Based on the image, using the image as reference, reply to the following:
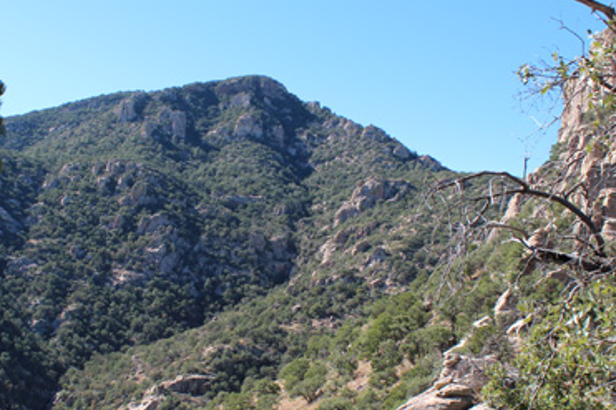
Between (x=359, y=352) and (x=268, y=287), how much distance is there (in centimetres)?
3815

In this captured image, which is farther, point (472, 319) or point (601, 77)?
point (472, 319)

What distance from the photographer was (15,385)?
5001cm

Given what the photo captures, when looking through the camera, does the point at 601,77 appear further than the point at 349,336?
No

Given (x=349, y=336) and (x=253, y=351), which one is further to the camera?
(x=253, y=351)

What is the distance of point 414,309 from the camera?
3745 centimetres

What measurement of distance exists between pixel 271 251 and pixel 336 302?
2194 centimetres

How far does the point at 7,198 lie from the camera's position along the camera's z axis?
7540 centimetres

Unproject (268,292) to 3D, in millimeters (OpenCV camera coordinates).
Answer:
(-5359, 11694, 71170)

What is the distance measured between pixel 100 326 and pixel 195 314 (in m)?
11.9

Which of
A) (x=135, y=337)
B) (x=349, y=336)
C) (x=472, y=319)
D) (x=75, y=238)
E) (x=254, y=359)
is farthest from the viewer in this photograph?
(x=75, y=238)

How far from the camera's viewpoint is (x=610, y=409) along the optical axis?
406cm

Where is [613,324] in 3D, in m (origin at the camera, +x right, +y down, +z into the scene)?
(1.91, 0.77, 3.63)

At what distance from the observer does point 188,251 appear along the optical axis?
76.6 metres

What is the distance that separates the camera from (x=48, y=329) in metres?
61.0

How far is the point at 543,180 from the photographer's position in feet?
13.2

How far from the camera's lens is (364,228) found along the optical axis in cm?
7179

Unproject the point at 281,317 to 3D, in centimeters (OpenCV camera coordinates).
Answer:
(-302, 1255, 5957)

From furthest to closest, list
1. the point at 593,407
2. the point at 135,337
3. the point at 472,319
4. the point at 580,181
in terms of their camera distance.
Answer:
the point at 135,337
the point at 472,319
the point at 593,407
the point at 580,181

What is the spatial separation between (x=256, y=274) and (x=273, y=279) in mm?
2423

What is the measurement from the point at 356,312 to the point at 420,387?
3199 centimetres

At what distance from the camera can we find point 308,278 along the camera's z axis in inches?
2716

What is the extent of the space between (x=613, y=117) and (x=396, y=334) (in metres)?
32.7
